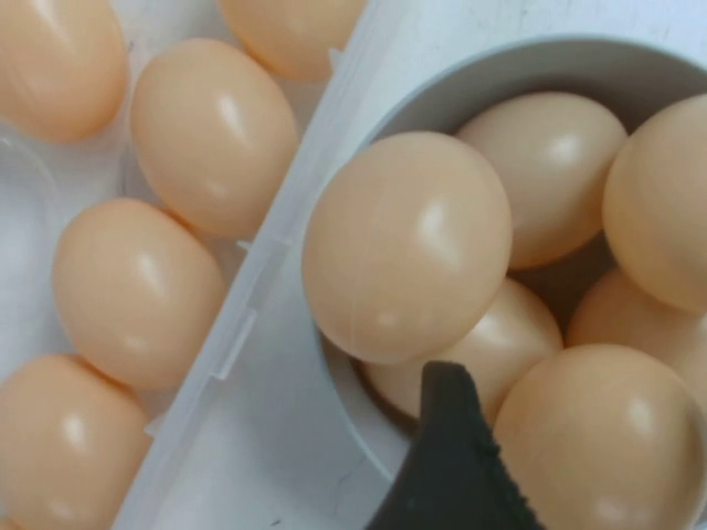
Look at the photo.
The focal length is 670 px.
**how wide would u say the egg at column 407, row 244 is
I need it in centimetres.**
4.2 cm

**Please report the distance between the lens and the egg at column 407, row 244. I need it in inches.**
5.2 in

